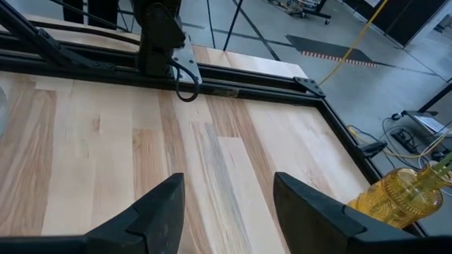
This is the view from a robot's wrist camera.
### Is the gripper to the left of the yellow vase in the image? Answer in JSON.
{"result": true}

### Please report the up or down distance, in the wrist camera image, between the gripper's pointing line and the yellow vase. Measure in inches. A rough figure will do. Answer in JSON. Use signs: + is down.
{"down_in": 5}

